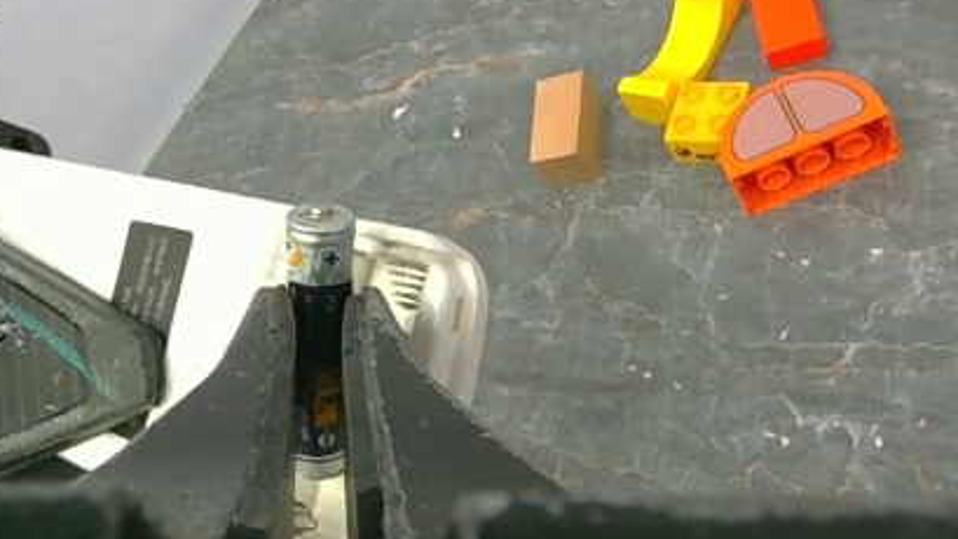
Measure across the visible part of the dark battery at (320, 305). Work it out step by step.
Real span ≈ 3.7 cm
Edge pixels: (320, 205), (320, 476)
Span in pixels = 476 − 205 = 271 px
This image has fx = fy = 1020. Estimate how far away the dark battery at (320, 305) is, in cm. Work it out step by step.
Distance = focal length × real span / span in pixels = 1020 × 3.7 / 271 = 13.9 cm
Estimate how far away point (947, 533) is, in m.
0.033
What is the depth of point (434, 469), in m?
0.082
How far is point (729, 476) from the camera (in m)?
0.379
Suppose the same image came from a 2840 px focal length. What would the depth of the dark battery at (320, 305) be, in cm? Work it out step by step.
Distance = focal length × real span / span in pixels = 2840 × 3.7 / 271 = 38.8 cm
